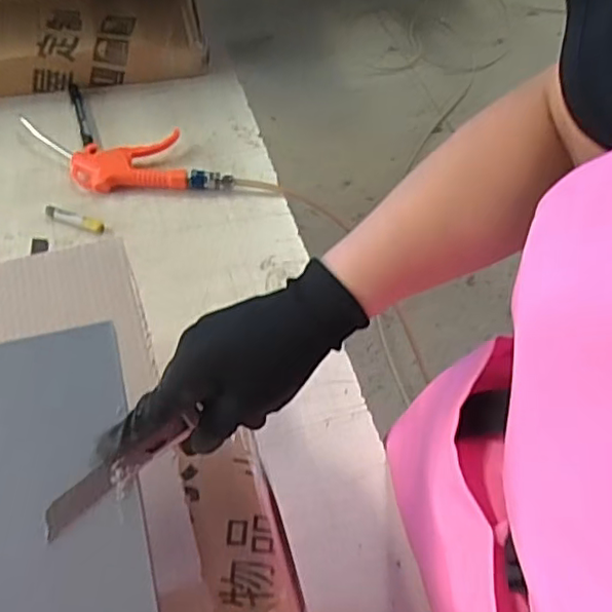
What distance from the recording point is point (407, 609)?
54.3 centimetres

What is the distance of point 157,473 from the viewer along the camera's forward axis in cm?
46.4

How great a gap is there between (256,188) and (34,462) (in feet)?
1.477

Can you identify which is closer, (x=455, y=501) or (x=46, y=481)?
(x=455, y=501)

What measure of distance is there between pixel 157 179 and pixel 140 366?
1.089 feet

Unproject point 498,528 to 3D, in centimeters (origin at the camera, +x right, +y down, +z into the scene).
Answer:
(11.0, 12.8, 36.3)

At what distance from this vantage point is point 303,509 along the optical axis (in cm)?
57.5

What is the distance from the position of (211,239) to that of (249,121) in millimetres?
202

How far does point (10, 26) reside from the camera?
92.5cm

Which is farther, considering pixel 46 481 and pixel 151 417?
pixel 46 481

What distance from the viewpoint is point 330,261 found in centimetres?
37.8

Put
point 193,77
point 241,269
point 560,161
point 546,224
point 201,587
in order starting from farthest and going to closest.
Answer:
point 193,77
point 241,269
point 201,587
point 560,161
point 546,224

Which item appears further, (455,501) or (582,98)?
(455,501)

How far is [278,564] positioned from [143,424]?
14.9 cm

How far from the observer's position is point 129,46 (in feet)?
2.792

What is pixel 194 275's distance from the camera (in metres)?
0.715

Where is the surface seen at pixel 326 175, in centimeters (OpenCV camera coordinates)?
(5.5, -36.0, 173.7)

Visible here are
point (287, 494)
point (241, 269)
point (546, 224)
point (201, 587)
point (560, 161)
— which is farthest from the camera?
point (241, 269)

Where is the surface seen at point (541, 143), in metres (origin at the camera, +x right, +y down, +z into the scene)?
(0.133, -0.092, 0.358)

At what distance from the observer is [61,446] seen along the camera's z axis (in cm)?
43.7

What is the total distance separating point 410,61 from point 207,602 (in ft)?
6.169

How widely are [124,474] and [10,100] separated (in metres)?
0.665

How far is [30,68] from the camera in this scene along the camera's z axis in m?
0.831
